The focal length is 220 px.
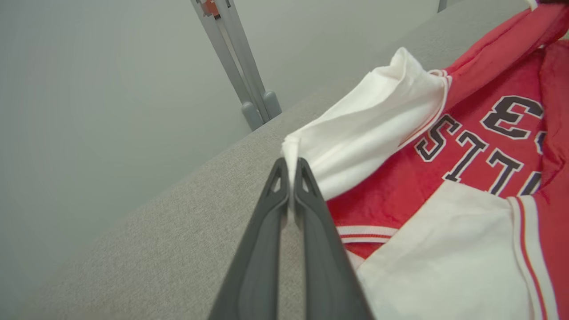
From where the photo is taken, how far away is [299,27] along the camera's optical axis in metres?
0.585

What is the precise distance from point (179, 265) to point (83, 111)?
0.412 metres

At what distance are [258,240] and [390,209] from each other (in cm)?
16.2

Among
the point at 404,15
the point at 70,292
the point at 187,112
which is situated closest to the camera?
the point at 70,292

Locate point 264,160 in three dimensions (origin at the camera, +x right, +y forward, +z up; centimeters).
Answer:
(-2.6, 28.2, -0.9)

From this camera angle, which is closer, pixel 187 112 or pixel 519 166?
pixel 519 166

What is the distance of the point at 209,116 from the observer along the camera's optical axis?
584mm

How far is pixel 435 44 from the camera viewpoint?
370 millimetres

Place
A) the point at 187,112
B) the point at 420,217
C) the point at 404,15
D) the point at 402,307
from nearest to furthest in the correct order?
the point at 402,307 → the point at 420,217 → the point at 187,112 → the point at 404,15

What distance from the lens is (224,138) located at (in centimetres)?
64.6

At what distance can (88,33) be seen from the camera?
0.366 m

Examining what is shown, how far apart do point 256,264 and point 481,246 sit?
7.02 inches

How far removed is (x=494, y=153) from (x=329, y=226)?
22.6 centimetres

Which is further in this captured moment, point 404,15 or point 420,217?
point 404,15

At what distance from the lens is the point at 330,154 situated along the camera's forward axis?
13.2 centimetres

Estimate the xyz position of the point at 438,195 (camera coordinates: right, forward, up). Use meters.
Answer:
(0.136, 0.188, -0.037)

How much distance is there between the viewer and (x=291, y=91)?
689mm

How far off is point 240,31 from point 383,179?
0.477 m

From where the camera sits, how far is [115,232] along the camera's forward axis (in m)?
0.281

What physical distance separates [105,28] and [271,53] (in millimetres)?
357

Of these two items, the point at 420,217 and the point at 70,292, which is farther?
the point at 70,292

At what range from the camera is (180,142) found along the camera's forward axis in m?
0.575

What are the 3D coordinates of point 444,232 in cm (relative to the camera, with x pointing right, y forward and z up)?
(12.3, 16.3, -6.1)
